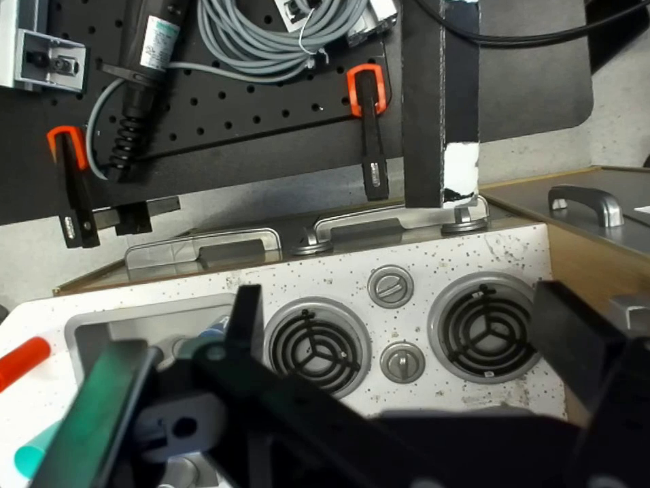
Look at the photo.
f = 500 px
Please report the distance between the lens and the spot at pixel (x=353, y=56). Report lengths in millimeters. It's about 405 mm away.
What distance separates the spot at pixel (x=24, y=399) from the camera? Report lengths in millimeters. About 668 mm.
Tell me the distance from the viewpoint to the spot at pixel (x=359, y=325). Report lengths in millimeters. Its depth is about 598 mm.
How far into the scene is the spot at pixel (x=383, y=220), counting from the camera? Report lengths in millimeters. Roughly 715 mm from the viewpoint.
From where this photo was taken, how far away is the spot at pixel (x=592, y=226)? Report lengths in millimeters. The spot at pixel (x=592, y=226) sits about 521 mm away.
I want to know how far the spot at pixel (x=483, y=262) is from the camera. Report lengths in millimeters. Looks like 576 mm.
